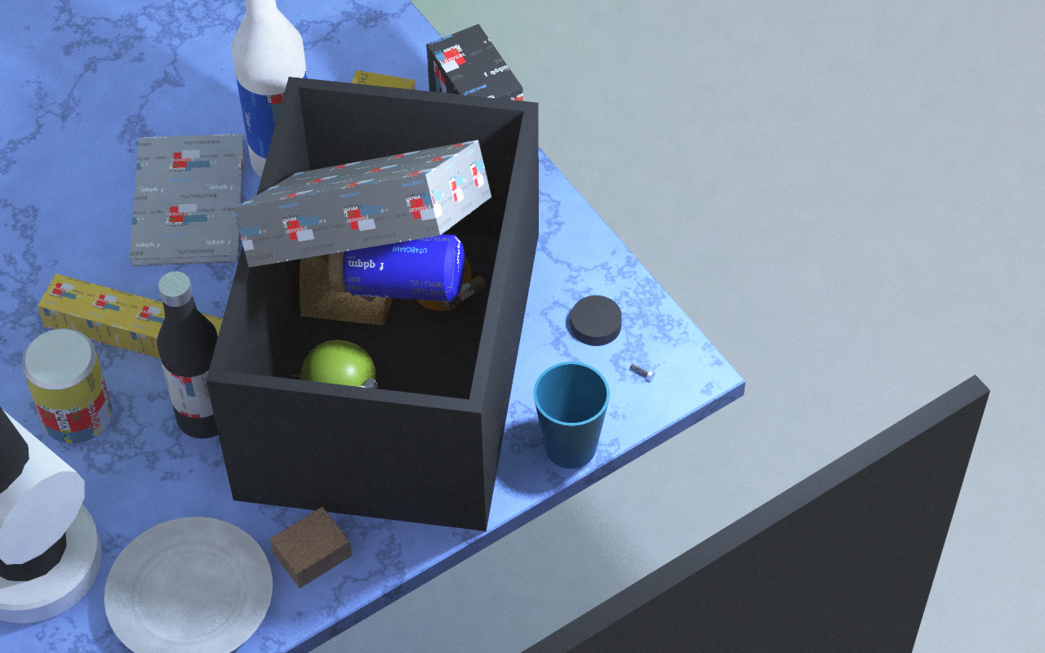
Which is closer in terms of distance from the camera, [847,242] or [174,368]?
[174,368]

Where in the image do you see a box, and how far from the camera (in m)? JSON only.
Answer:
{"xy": [363, 204], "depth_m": 2.062}

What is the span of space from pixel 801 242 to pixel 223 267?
4.155ft

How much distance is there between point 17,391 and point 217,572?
316 mm

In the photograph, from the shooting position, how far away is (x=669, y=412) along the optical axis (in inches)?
90.57

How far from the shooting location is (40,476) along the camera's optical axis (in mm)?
2024

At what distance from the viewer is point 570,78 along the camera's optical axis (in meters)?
3.622

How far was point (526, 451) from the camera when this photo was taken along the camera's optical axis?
227.5cm

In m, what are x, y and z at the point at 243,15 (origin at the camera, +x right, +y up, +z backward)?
(-0.331, 0.370, -2.627)

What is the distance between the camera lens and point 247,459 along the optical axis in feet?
7.130

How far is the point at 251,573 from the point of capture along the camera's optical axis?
2.184 meters

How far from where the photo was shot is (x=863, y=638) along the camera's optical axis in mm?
2187

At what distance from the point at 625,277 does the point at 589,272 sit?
0.040m

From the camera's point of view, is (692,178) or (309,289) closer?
(309,289)

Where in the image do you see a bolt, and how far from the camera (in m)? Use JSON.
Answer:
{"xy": [643, 371], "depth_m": 2.321}

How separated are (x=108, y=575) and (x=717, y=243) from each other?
1.482 metres

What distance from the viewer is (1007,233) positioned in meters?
3.432

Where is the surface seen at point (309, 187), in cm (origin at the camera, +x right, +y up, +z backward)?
(-20.5, 13.4, -212.5)

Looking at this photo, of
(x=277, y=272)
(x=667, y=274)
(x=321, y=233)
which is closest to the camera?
(x=321, y=233)
